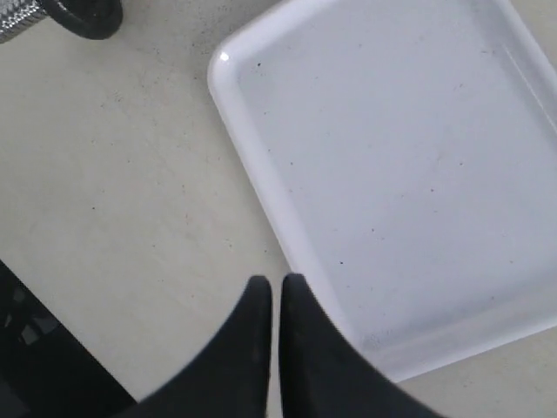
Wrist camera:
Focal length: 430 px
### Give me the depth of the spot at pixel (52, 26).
39.5 cm

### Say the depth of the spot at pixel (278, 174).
31.3 cm

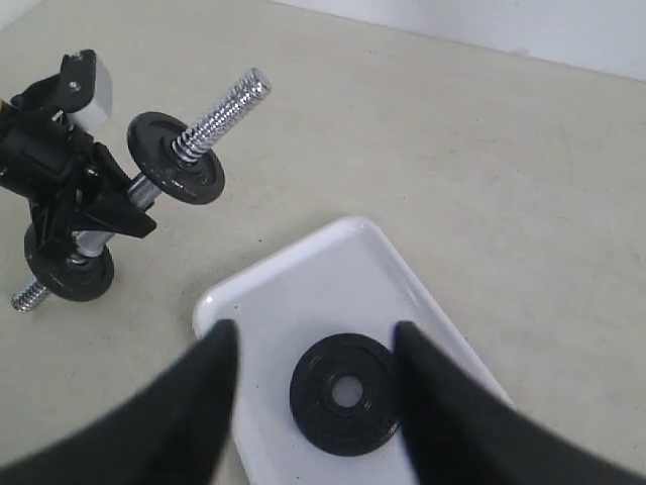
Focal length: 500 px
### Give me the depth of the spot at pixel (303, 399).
39.6 cm

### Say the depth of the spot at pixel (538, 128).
52.9 cm

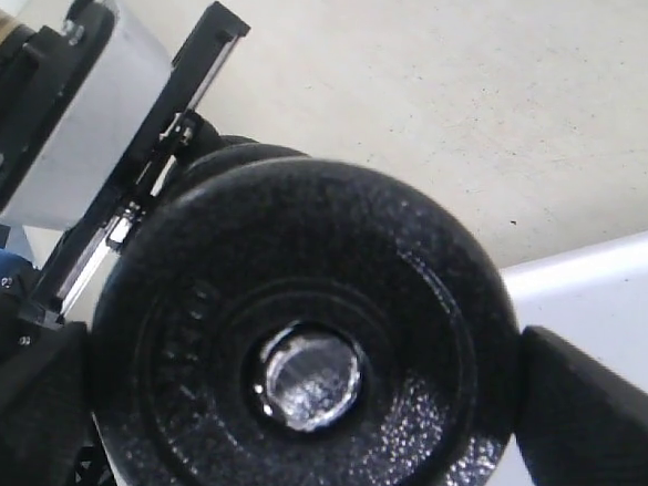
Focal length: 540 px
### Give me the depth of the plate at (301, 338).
9.1 cm

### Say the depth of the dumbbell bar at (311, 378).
8.9 cm

